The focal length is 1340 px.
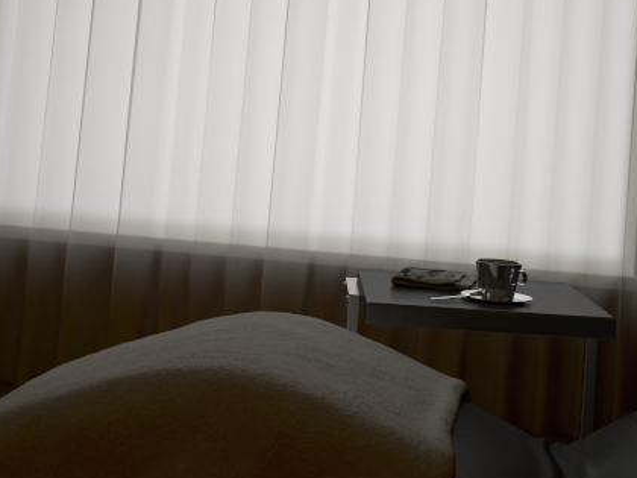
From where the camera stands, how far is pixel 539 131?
12.2 ft

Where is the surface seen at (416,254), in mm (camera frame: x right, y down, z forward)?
(275, 41, 3802)

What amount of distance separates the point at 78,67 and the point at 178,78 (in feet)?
0.97

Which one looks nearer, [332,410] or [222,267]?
[332,410]

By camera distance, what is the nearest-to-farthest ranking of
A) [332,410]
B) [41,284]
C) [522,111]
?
[332,410]
[522,111]
[41,284]

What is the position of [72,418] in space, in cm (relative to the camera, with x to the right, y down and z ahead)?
(-35, 25, 202)

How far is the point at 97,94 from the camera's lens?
12.7 ft

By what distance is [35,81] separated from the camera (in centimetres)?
391

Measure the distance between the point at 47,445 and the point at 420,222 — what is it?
1.93m

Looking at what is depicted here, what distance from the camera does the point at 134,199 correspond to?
385 cm

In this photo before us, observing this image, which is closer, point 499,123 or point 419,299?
point 419,299

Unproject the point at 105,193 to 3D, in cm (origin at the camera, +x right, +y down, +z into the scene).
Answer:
(-61, -13, 391)

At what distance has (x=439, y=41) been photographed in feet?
12.2

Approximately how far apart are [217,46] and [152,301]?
752 mm

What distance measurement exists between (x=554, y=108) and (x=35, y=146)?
1.49 metres

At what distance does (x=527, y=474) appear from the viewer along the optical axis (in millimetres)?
2193

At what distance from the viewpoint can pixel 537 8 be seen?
12.0ft

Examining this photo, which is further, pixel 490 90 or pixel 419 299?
pixel 490 90

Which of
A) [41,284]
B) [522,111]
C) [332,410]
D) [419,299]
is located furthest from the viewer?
[41,284]

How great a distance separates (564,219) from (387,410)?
1758mm

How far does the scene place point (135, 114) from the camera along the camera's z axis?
12.6 ft

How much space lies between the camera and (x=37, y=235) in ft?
12.8

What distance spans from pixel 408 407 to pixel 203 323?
19.5 inches
